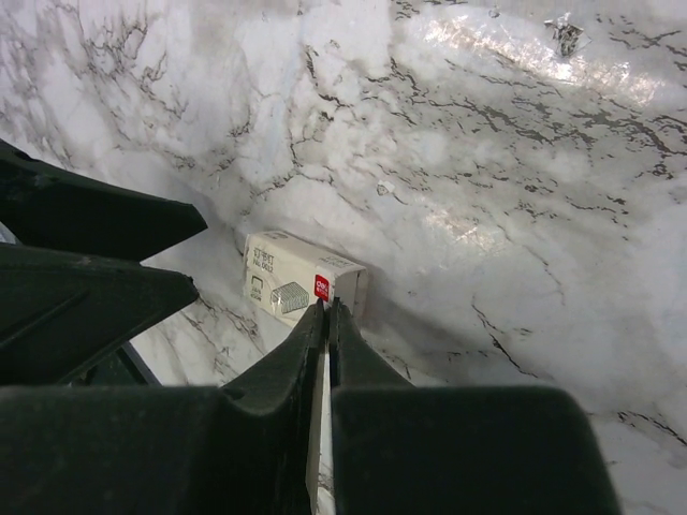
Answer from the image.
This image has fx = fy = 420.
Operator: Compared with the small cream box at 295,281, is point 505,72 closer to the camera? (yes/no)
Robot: yes
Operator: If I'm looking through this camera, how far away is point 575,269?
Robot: 11.4 centimeters.
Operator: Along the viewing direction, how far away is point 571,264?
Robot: 11.5 centimeters, roughly.
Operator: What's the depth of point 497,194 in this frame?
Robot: Its depth is about 12.4 centimeters.
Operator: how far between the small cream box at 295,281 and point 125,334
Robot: It's about 6.5 centimeters.
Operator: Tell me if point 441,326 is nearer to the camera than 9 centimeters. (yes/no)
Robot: no
